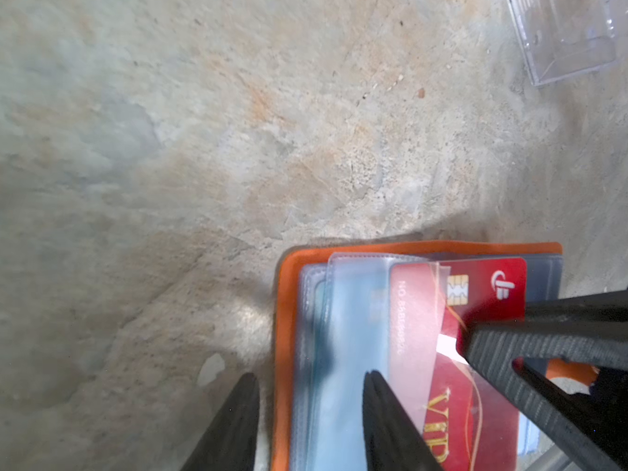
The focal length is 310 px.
I'm teleoperating. How do I nudge the gripper in its own frame to get to the red VIP credit card at (x=470, y=431) (millimetres)?
67 millimetres right, 45 millimetres down and 14 millimetres forward.
